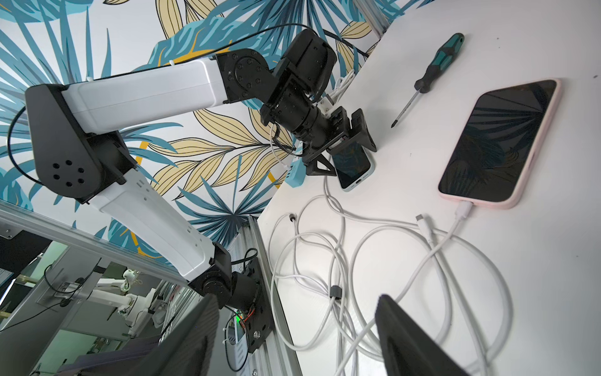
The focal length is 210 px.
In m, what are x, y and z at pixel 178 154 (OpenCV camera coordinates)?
(-0.345, -0.082, 0.619)

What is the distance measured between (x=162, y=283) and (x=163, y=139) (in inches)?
35.68

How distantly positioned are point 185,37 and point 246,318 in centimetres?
64.5

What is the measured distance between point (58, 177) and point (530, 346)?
1.636ft

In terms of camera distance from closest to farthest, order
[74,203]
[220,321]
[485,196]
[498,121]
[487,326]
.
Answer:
[487,326], [485,196], [498,121], [220,321], [74,203]

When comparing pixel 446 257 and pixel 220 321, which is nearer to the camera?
pixel 446 257

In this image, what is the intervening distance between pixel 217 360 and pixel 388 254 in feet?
1.45

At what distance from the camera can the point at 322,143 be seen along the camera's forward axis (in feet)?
1.25

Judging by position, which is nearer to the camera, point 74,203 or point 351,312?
point 351,312

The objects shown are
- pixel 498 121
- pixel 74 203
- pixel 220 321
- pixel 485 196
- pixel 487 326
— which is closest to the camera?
pixel 487 326

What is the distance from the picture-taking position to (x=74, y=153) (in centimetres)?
25.2

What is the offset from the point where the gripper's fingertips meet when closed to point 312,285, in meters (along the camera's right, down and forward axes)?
(0.029, 0.110, 0.269)

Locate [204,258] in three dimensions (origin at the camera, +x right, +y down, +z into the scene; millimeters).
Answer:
(-159, 120, 369)

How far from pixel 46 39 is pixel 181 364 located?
0.74 metres

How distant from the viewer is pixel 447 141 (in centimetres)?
30.2

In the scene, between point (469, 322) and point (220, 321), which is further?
point (220, 321)

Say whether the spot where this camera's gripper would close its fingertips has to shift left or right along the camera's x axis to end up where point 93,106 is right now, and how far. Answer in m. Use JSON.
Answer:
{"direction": "left", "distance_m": 0.243}

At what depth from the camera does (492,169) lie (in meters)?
0.23

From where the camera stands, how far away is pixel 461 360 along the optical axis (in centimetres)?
18.6

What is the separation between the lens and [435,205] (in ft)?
0.89

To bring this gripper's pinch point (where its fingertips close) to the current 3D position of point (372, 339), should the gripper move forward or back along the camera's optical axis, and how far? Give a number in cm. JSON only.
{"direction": "forward", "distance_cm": 15.2}

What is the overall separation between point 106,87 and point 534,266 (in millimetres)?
470

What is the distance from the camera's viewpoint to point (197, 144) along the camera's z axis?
628 mm

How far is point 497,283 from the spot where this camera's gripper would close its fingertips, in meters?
0.21

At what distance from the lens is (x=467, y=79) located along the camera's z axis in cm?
32.4

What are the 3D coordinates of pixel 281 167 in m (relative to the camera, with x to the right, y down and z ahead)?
(-0.048, -0.058, 0.740)

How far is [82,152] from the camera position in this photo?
254 millimetres
